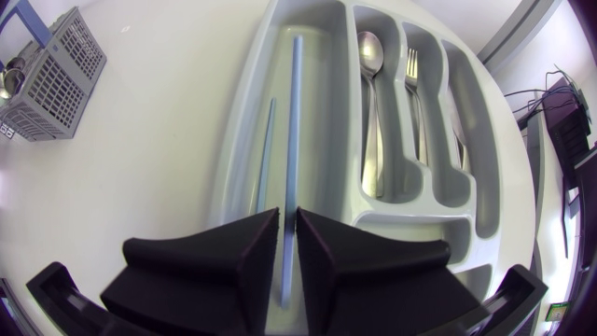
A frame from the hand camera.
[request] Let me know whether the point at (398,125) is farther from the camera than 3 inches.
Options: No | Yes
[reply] Yes
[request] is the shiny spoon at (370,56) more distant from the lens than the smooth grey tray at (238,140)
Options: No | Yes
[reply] Yes
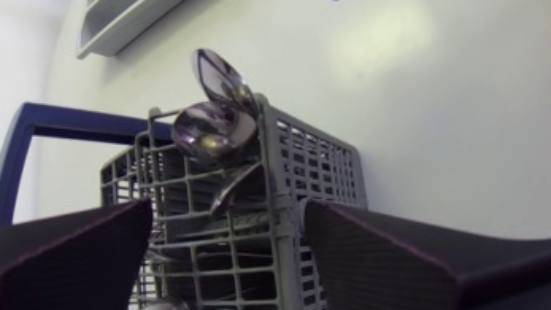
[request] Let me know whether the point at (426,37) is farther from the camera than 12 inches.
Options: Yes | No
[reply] No
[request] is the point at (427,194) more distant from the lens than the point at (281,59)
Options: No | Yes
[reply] No
